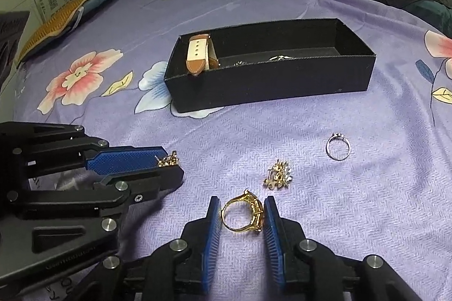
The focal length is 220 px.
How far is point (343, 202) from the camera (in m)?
0.132
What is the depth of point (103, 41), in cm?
34.9
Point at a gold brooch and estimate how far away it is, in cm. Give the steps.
Pixel: (278, 178)
Endpoints: (274, 188), (286, 161)
Size in the image = √((286 − 274)² + (188 − 161)²) = 30 px
True size ≈ 2.0 cm
Depth = focal length × true size / size in the image = 220 × 2.0 / 30 = 14.7 cm
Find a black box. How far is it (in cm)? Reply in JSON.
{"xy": [329, 60], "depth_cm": 17.3}
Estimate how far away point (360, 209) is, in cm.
12.7
